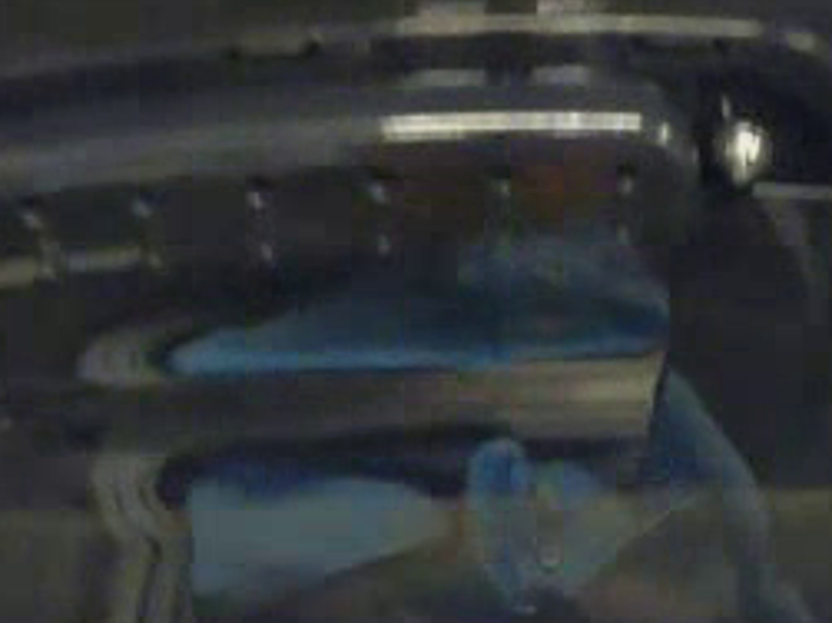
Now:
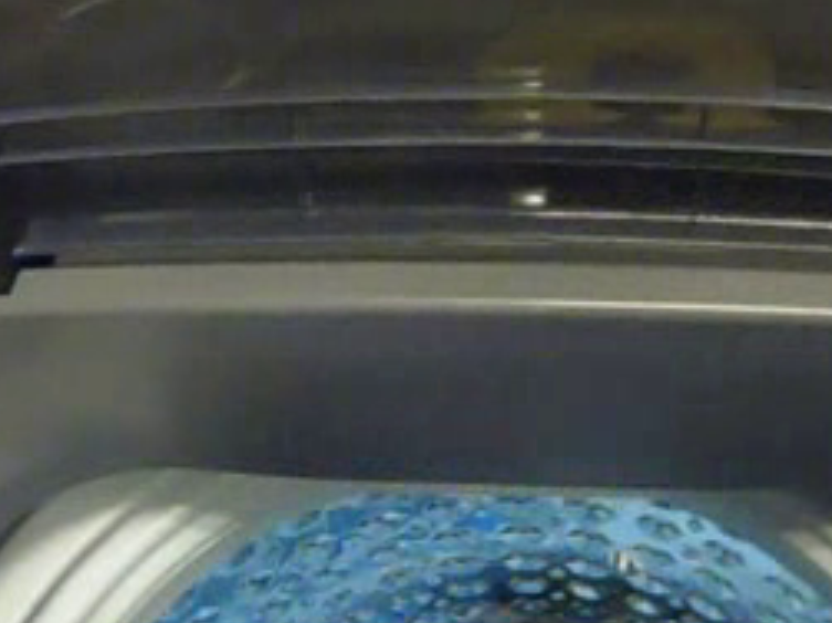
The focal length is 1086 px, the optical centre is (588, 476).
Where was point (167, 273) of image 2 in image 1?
out of view
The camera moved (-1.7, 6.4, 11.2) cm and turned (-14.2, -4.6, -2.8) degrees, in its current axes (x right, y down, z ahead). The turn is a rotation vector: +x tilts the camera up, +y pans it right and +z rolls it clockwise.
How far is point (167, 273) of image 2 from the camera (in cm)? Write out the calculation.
Match in image 1: out of view, so can't triangulate
Estimated depth ≈ 20.0 cm
